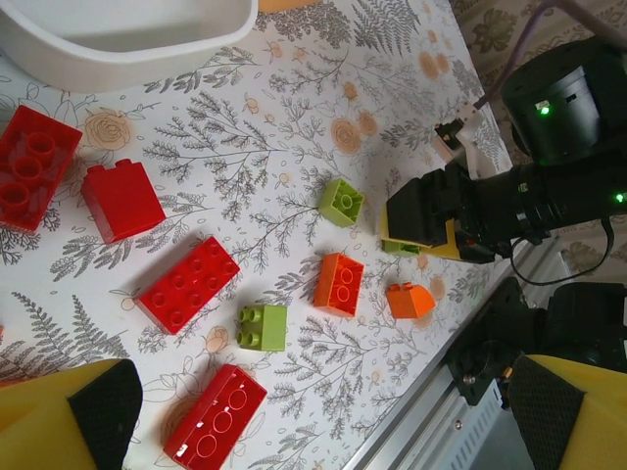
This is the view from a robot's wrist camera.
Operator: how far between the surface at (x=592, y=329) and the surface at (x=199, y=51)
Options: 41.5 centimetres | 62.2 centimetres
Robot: 41.5 centimetres
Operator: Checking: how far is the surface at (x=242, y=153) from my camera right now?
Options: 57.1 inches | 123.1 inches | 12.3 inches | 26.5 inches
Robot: 12.3 inches
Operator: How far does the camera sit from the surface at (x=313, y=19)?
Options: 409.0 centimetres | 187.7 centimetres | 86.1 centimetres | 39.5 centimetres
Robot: 39.5 centimetres
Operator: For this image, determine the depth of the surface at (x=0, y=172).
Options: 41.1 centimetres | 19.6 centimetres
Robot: 19.6 centimetres
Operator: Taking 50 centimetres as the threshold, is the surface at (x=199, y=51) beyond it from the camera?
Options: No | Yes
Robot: No
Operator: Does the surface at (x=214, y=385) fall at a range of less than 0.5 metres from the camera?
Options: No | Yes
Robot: Yes
